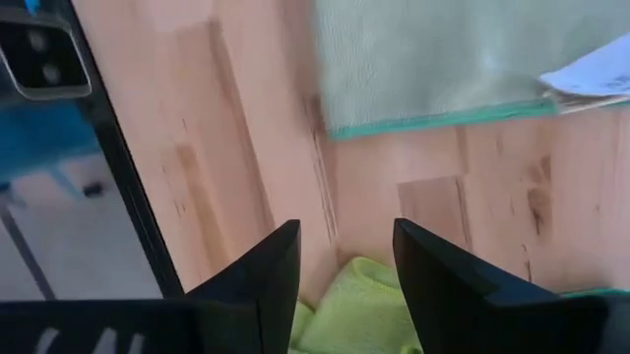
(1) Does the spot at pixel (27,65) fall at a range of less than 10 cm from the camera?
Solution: No
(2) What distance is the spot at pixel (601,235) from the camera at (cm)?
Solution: 19.0 cm
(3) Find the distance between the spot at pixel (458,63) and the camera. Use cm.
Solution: 17.5 cm
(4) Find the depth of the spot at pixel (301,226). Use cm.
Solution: 22.3 cm
